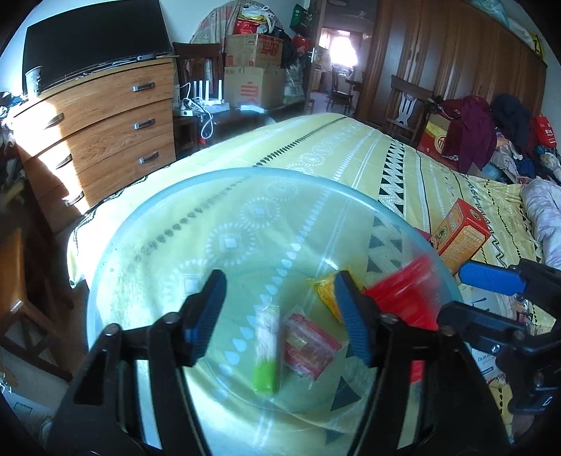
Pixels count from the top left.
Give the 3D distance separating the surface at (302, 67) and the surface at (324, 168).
71.5 inches
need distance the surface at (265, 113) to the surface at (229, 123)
13.4 inches
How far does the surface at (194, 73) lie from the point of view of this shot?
43.3 inches
